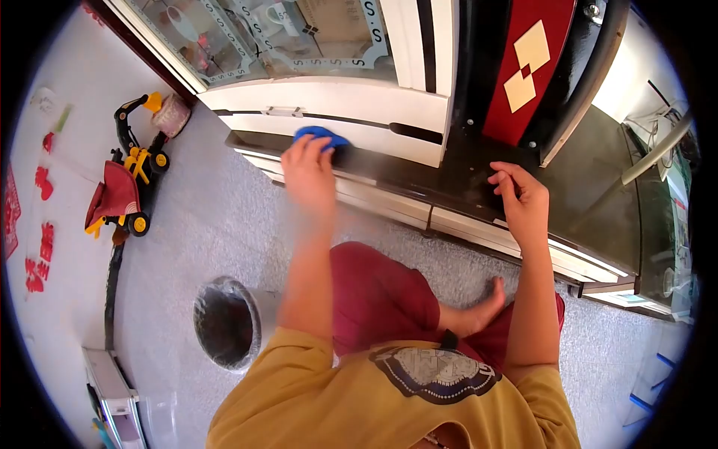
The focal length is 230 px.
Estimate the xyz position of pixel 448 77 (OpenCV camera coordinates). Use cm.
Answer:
(9.6, -15.0, 19.0)

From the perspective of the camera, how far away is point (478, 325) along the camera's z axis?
20.67 inches

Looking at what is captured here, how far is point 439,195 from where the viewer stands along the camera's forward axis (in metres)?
0.396

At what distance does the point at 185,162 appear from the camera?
3.839ft

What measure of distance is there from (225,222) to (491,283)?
106.4 centimetres

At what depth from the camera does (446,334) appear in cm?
45.4

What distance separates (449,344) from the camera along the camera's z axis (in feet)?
1.337

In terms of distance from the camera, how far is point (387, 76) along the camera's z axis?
0.223 m

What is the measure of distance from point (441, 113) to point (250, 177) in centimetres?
92.5

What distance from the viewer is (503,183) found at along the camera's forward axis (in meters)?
0.281

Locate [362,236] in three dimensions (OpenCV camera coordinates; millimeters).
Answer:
(25, 47, 746)

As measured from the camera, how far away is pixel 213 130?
1.174 m

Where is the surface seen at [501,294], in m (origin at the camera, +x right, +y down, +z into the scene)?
(0.418, 0.205, 0.538)

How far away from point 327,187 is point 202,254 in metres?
0.886

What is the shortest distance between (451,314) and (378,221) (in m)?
0.369

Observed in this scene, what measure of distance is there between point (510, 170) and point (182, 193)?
1.496 metres

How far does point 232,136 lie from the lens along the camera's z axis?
0.548 meters
